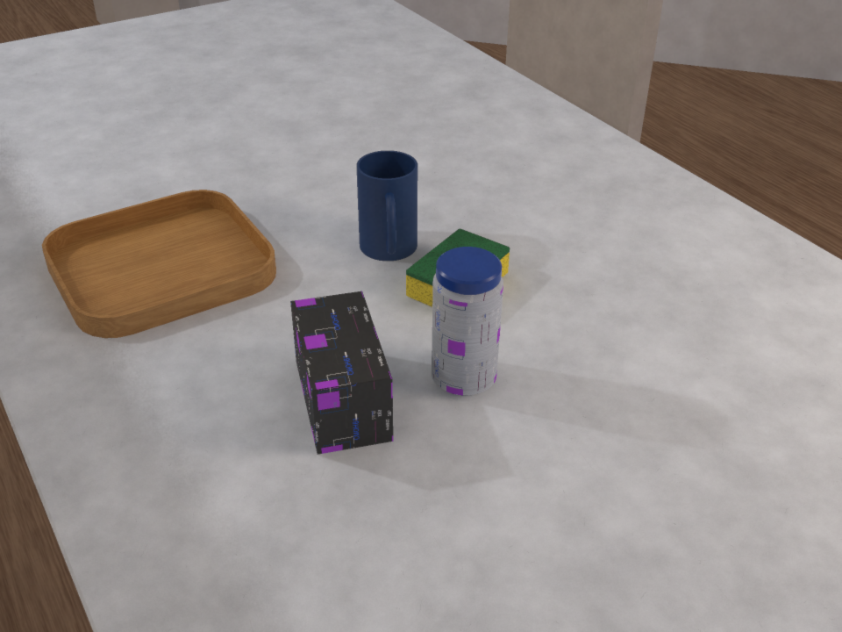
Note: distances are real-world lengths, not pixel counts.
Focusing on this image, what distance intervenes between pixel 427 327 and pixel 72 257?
1.406ft

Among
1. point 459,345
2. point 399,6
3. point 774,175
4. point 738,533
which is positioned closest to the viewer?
point 738,533

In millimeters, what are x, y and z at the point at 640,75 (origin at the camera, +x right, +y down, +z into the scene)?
(503, -549, 2154)

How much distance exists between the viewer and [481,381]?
897 millimetres

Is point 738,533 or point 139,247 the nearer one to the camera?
point 738,533

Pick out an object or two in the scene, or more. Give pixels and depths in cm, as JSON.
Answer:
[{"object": "box", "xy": [342, 372], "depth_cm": 81.9}, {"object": "tray", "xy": [157, 262], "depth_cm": 108.2}]

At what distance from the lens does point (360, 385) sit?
810mm

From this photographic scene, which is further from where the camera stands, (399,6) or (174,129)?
(399,6)

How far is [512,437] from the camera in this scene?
86.7 cm

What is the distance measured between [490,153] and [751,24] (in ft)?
7.63

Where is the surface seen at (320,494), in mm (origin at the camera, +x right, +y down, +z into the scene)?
(-86, 154, 810)

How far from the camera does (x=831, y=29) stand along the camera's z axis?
10.423ft

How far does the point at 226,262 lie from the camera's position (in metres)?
1.08

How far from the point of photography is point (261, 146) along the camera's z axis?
4.323 ft

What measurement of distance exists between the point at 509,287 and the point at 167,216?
0.43 meters

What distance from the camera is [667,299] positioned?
1.04 m

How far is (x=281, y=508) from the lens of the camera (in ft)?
2.62

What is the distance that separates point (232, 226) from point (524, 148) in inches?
16.95
